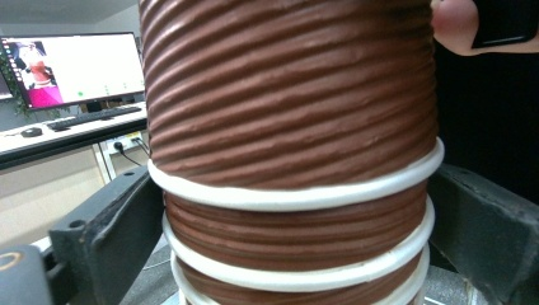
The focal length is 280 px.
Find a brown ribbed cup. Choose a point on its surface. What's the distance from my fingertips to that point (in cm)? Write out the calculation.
Where the fingertips would meet: pixel (292, 171), depth ≈ 11.4 cm
Brown ribbed cup: pixel (290, 98), depth ≈ 4.6 cm
Ahead = object depth - fingertip depth = 4.6 - 11.4 = -6.8 cm
Right of the fingertips ≈ -0.6 cm
Down from the fingertips ≈ -1.6 cm
Total distance = sqrt(ahead^2 + right^2 + down^2) = sqrt((-6.8)^2 + (-0.6)^2 + (-1.6)^2) = 7.0 cm
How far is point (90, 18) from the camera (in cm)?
541.0
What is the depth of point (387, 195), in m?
0.052
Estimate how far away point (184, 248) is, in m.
0.063
